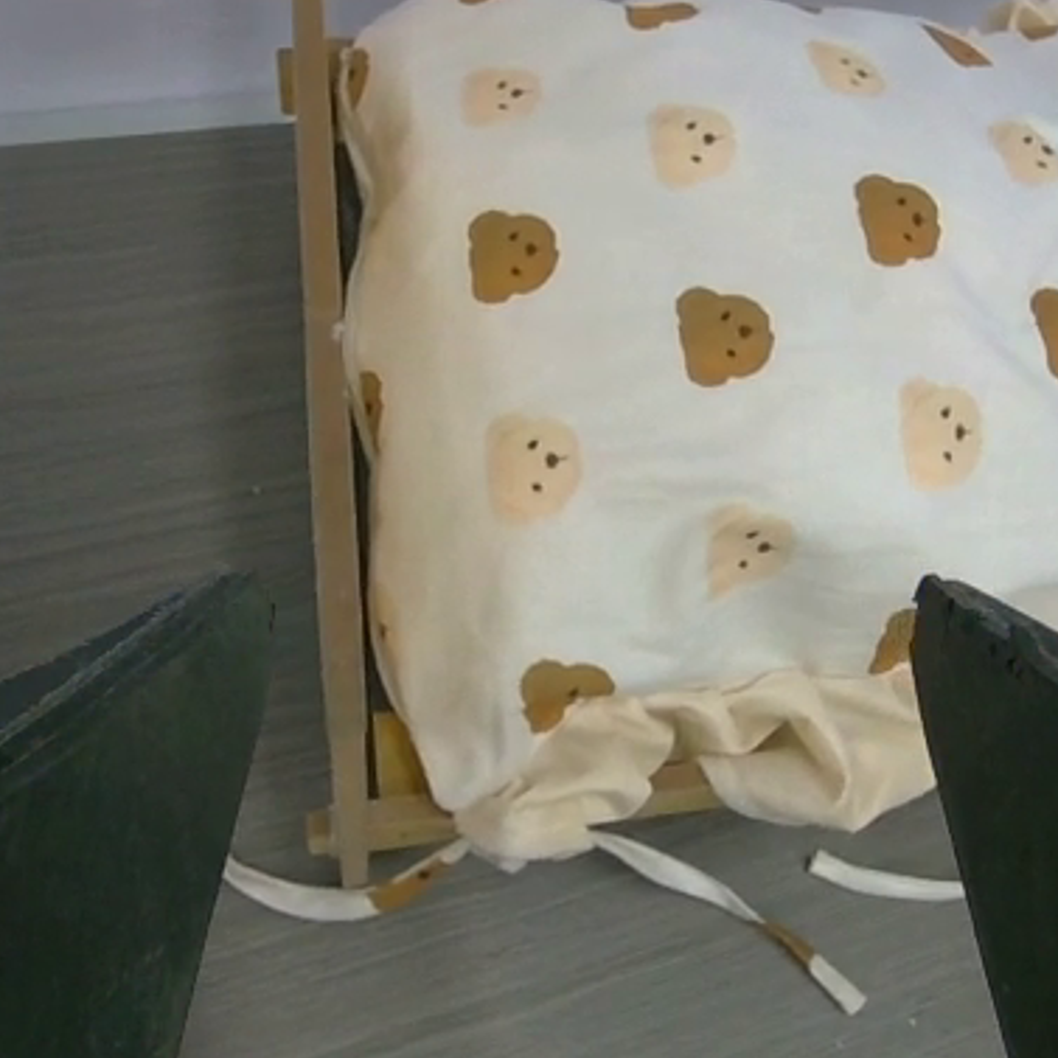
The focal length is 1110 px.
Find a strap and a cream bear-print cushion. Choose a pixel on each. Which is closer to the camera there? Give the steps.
Strap: pixel (646, 860), depth ≈ 44.6 cm
Cream bear-print cushion: pixel (764, 312), depth ≈ 39.1 cm
Compare the depths: 39.1 < 44.6
Answer: cream bear-print cushion
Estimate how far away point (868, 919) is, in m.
0.479
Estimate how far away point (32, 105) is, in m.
0.601
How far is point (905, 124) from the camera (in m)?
0.438
